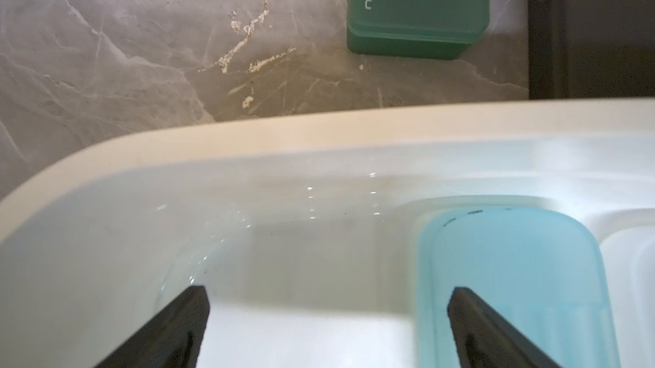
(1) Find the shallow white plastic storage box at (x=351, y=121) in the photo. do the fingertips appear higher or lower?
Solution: lower
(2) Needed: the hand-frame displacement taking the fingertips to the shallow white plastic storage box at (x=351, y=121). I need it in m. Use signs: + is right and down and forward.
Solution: [0.006, -0.068, -0.005]
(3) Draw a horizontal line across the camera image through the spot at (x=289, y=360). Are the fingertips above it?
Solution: yes
